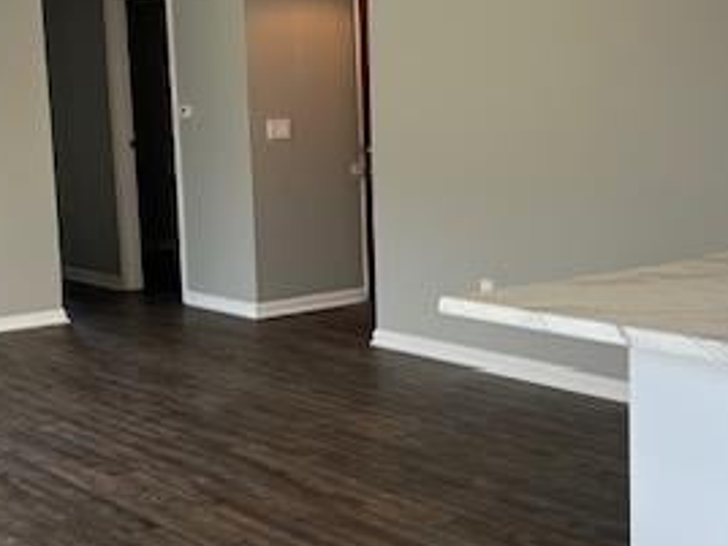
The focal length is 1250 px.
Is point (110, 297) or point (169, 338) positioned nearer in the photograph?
point (169, 338)

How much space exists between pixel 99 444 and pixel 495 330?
6.53ft

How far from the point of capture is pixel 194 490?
444 centimetres

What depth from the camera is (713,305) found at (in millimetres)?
2736

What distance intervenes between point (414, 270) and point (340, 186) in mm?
1703

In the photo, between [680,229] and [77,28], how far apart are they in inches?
215

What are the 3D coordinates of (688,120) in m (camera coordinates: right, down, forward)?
(1.30, -0.61, 5.00)

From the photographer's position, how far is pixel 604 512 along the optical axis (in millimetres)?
4072

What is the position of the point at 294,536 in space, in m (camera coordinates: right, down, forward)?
(-0.22, 0.83, 3.94)

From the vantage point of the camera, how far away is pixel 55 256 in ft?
25.3

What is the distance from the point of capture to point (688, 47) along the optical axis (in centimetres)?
496

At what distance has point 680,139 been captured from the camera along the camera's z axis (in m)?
5.04

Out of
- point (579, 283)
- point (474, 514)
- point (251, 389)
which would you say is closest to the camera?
point (579, 283)

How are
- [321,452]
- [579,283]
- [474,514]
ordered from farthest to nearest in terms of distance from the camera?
[321,452]
[474,514]
[579,283]

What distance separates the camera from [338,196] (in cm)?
797

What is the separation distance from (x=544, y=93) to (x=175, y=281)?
426cm

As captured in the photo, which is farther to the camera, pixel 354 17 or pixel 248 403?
pixel 354 17

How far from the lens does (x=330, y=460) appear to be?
4741 millimetres

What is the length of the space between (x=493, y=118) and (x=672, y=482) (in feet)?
10.8

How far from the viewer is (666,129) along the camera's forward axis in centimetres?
509

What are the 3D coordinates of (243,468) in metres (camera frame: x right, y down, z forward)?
(-0.45, 0.73, 4.68)

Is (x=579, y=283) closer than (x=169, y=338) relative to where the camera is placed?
Yes

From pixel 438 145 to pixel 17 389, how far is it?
2.38 metres
